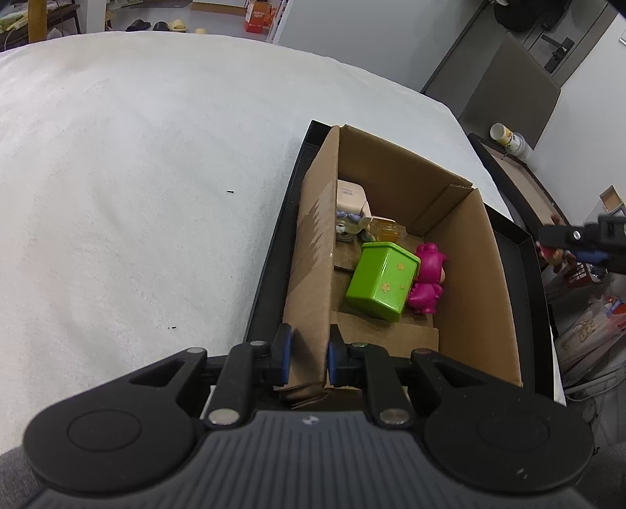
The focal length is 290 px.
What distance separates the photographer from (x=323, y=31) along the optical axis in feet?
3.830

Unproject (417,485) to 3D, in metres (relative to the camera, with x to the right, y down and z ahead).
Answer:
(0.019, 0.040, 0.038)

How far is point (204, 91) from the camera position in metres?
0.338

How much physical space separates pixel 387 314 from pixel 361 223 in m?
0.077

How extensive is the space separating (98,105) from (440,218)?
0.438 m

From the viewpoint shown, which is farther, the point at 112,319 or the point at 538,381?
the point at 538,381

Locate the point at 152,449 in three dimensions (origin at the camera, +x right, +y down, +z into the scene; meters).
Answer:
(-0.032, 0.038, 0.044)

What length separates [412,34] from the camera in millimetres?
1136

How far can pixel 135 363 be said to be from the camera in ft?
0.530

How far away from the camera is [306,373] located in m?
0.130

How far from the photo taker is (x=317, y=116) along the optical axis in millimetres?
388

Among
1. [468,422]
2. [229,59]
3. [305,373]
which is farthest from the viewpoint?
[229,59]

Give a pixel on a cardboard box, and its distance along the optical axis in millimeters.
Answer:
(473, 270), 217 millimeters

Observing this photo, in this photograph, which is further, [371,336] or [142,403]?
[371,336]

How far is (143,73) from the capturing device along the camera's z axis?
324mm

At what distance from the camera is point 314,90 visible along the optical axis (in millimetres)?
434

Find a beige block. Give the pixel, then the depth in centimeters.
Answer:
(350, 199), 23.2 centimeters

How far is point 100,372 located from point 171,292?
0.081 meters

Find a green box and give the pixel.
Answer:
(382,280)

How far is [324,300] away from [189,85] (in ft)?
1.251
